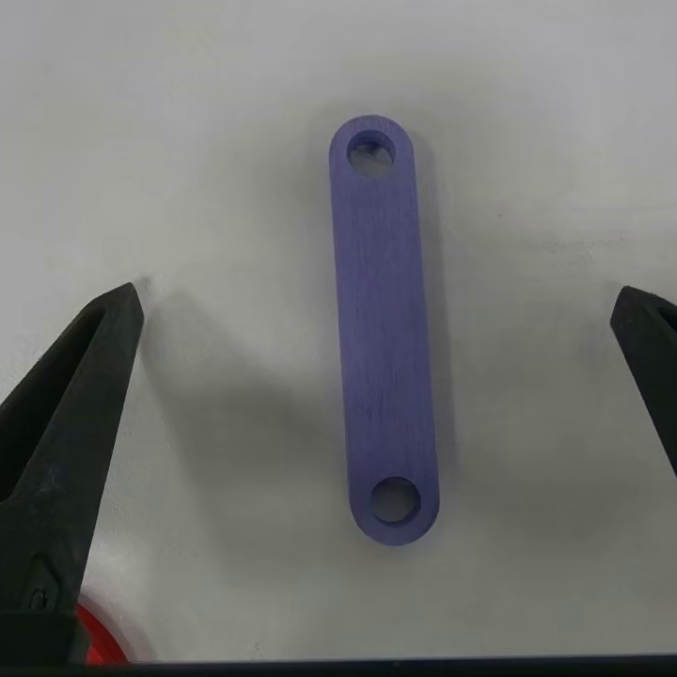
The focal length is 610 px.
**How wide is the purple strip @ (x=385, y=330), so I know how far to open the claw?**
1.8 centimetres

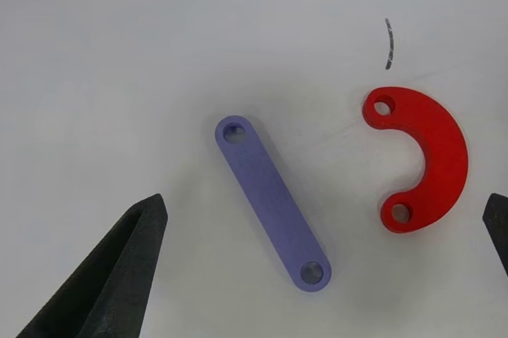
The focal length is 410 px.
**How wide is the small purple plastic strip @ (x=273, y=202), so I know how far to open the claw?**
1.8 centimetres

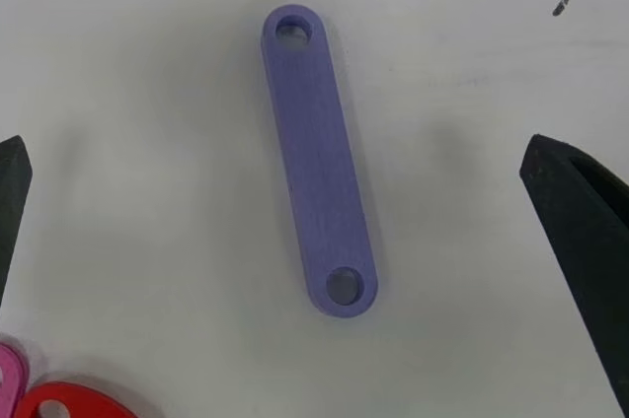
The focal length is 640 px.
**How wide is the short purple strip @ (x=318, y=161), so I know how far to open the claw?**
1.9 centimetres

